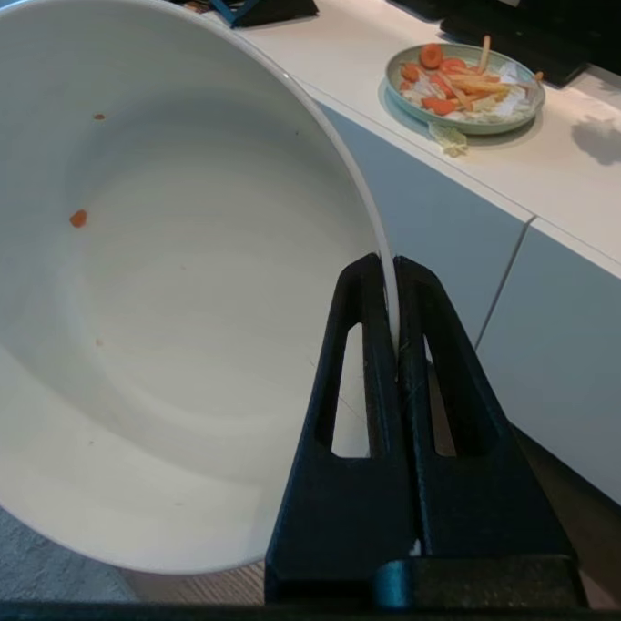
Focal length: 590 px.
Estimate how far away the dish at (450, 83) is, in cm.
73.2
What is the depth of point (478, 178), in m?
0.634
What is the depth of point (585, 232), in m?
0.589
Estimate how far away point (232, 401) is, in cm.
18.1
